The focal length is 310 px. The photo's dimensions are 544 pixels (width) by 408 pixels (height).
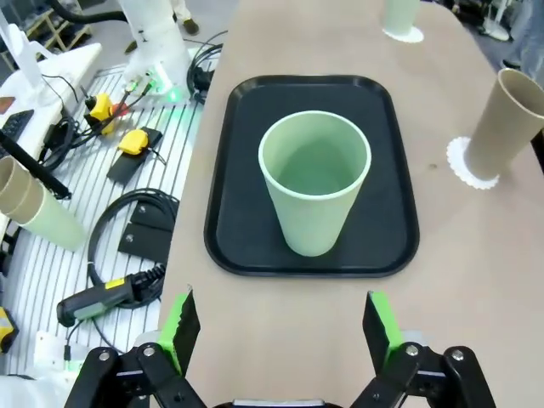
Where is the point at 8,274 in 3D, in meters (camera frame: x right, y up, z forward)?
(-0.653, -0.153, 0.548)

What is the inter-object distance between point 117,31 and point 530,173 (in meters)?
3.307

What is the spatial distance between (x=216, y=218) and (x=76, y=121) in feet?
1.983

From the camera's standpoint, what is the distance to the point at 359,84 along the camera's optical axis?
1.584 feet

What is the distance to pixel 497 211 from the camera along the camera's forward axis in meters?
0.360

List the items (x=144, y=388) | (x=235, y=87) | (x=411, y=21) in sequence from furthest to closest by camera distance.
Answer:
(x=411, y=21) > (x=235, y=87) > (x=144, y=388)

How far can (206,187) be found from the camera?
41.9cm

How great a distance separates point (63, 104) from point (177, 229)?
67.2cm

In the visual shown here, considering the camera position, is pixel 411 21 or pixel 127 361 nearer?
pixel 127 361

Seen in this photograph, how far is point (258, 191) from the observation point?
0.407 m

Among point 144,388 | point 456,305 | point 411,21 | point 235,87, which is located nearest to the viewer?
point 144,388

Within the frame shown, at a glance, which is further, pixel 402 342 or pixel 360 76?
pixel 360 76

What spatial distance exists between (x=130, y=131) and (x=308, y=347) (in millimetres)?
594

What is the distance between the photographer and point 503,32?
194.1 centimetres

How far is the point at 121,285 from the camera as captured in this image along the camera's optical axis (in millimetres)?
470

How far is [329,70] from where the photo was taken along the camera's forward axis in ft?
1.682

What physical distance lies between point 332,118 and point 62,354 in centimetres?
57.8

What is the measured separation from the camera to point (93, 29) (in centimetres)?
258.2

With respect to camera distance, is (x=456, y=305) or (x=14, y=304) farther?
(x=14, y=304)

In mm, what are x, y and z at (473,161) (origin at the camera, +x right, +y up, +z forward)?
(290, 73, 377)

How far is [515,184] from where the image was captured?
375mm

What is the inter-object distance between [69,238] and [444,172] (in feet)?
2.226

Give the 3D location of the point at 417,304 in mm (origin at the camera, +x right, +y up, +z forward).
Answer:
(168, -108, 322)
